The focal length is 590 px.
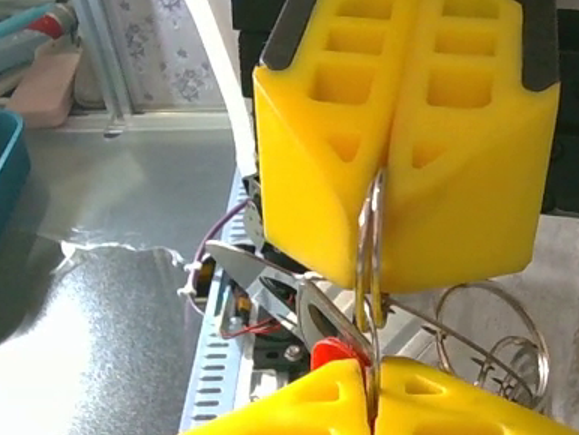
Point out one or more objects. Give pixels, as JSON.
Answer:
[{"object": "keyring", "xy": [333, 351]}]

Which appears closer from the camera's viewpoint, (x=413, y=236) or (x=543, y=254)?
(x=413, y=236)

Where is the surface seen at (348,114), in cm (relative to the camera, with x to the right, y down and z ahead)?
(0.9, -1.6, 8.9)

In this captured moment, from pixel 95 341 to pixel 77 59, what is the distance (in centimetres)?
49.5

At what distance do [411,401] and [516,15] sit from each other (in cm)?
7.0

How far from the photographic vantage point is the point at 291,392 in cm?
8.3

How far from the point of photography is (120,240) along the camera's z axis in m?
0.630

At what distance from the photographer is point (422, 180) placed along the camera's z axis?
80 millimetres

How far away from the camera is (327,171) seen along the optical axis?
0.275 feet

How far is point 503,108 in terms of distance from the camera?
3.35 inches

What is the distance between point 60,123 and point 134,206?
0.215 meters

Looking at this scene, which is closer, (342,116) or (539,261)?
(342,116)

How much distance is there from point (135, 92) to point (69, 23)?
27.7 cm

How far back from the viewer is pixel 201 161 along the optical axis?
2.370 ft

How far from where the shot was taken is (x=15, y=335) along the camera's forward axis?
55.5 cm

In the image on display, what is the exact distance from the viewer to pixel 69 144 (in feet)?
2.513

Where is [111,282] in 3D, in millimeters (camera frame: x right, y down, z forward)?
(-166, 61, 590)

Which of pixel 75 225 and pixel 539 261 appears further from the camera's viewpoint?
pixel 75 225
